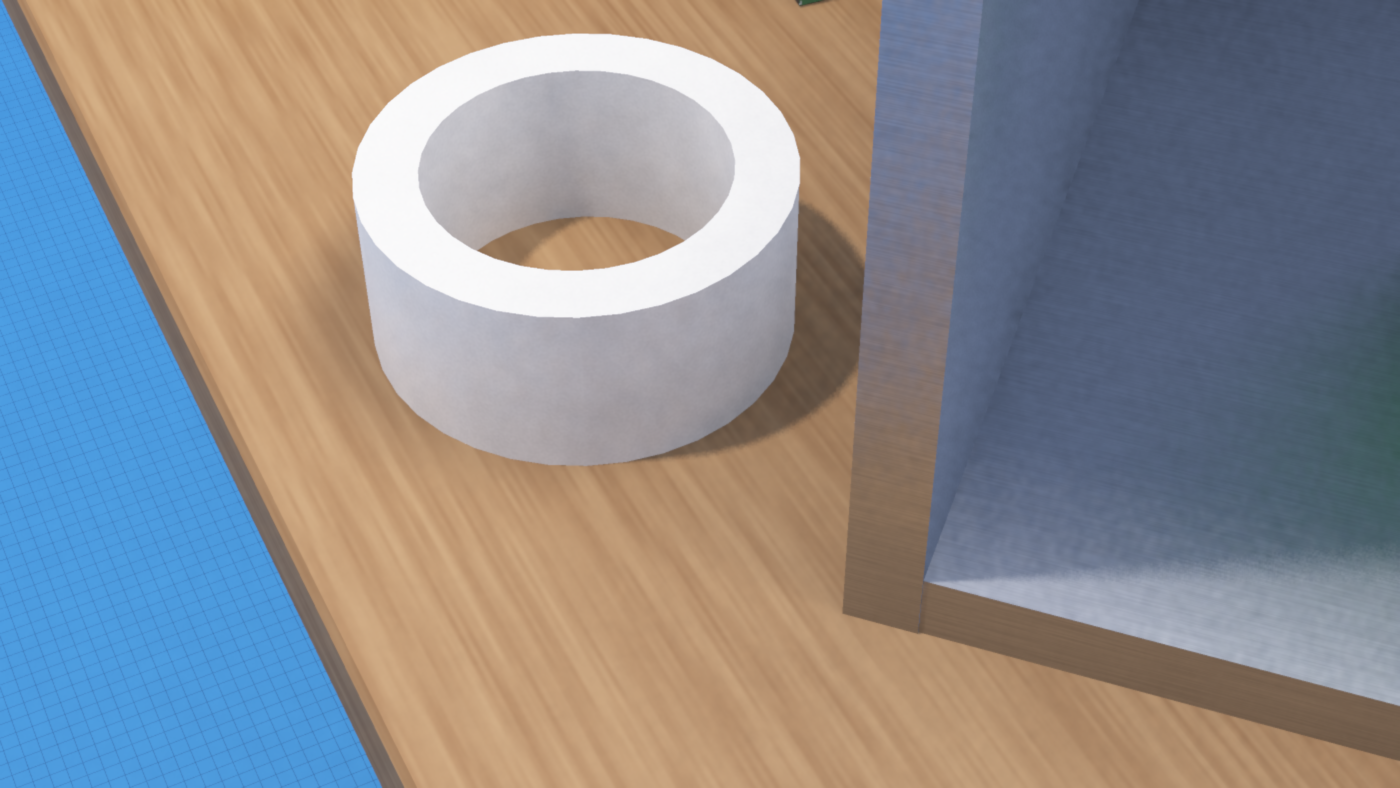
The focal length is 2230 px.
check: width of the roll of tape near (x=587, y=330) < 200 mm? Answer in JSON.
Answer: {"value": true}
